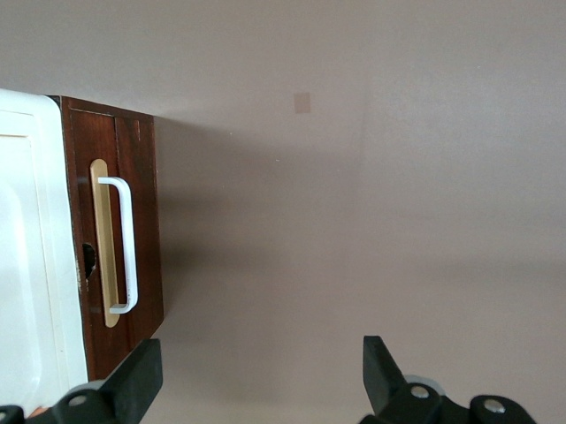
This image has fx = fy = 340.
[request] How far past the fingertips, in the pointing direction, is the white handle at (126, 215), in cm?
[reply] I'd say 24.6 cm.
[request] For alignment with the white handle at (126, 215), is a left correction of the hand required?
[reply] yes
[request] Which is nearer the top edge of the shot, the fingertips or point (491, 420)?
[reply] The fingertips are closer to the top edge than point (491, 420).
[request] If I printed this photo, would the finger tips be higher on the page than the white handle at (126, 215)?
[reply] No.
